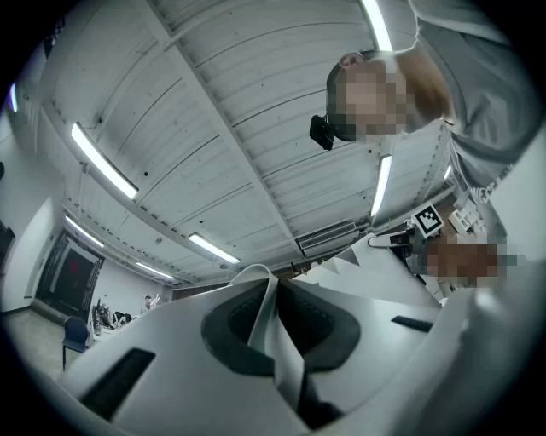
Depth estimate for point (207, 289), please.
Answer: about 3.79 m
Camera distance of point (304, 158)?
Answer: about 1.57 m
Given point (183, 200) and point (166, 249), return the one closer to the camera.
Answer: point (183, 200)
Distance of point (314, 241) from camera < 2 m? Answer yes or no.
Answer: no
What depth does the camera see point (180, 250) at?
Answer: about 2.73 m
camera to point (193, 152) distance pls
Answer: about 1.26 m
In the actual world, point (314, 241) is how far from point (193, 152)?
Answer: about 2.66 m
